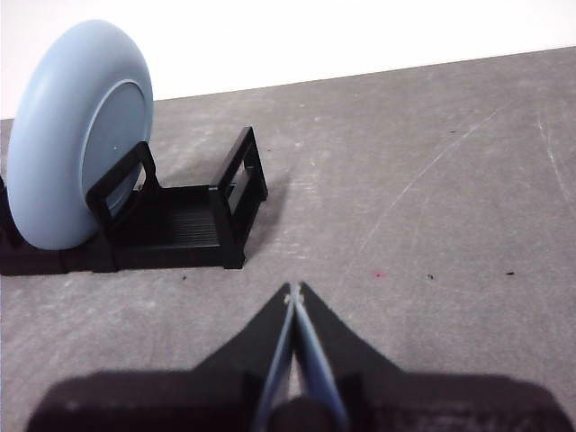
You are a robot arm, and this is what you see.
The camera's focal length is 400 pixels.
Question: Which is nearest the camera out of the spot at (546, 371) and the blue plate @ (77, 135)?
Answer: spot at (546, 371)

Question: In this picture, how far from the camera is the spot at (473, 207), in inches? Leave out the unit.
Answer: 13.8

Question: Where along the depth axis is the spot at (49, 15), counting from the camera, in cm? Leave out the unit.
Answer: 74.9

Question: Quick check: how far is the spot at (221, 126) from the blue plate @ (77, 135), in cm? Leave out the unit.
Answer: 34.9

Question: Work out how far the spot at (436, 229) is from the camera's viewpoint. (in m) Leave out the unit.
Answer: 0.335

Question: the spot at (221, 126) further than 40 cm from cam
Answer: Yes

